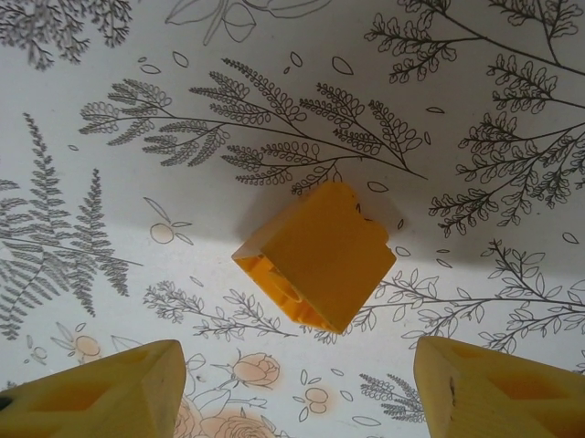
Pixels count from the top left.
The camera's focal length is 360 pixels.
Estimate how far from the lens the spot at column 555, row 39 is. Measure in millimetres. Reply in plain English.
The distance from the camera to the spot at column 555, row 39 is 92 mm.
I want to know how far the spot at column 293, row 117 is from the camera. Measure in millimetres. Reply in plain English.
The distance from the camera to the spot at column 293, row 117 is 107 mm.
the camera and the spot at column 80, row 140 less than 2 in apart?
No
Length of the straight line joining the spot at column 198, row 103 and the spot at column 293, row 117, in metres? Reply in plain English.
The spot at column 198, row 103 and the spot at column 293, row 117 sit about 0.030 m from each other.
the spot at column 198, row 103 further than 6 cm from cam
Yes
